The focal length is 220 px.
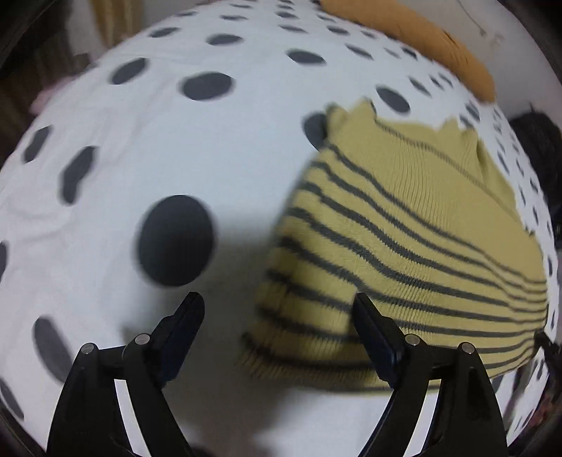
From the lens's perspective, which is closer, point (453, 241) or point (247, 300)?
point (247, 300)

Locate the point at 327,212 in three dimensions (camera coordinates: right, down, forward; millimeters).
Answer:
(33, -15, 137)

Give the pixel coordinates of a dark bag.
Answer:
[537, 148]

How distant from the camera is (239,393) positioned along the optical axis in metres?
0.106

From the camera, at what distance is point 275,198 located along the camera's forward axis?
0.495ft

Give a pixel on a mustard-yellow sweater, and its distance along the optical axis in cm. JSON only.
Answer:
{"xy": [404, 239], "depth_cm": 14.8}

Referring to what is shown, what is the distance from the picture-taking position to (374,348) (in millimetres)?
81

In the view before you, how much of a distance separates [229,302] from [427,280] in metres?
0.151

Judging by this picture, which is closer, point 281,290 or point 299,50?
point 281,290

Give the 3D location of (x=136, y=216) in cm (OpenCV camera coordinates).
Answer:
(-9.9, -1.4, 13.1)

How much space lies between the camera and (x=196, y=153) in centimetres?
15.4

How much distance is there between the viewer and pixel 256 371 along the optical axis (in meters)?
0.111

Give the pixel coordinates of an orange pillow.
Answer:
[422,42]

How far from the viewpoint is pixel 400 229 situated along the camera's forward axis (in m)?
0.150

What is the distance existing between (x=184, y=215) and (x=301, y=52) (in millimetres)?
301

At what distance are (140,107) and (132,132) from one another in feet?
0.126

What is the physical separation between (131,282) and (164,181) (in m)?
0.076

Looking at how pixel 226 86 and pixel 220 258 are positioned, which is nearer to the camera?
pixel 220 258

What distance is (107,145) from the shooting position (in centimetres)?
14.4

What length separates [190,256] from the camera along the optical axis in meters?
0.129

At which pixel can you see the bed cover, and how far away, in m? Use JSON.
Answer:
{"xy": [123, 211], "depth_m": 0.130}
